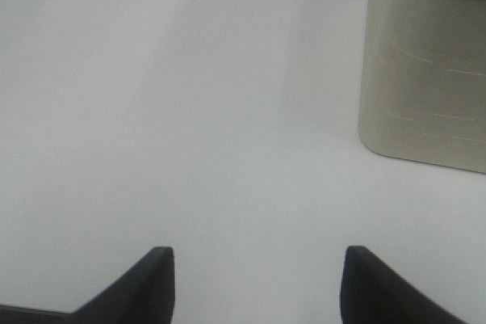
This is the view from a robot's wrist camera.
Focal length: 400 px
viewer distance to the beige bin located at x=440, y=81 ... 311 millimetres.
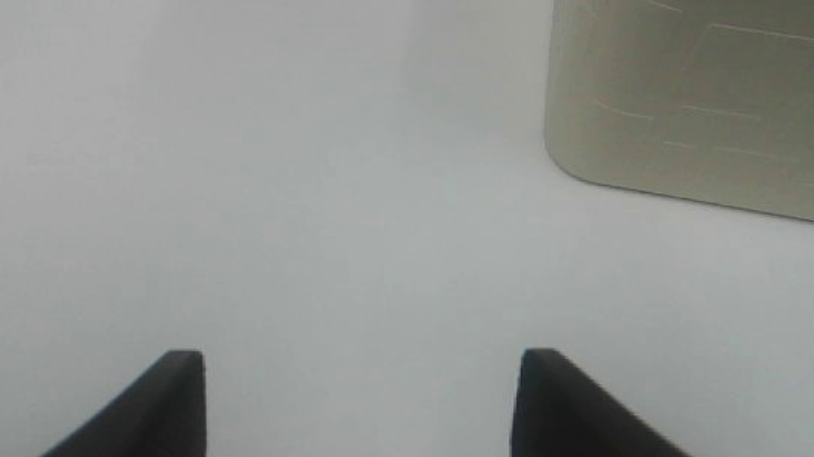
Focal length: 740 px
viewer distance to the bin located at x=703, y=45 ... 310 millimetres.
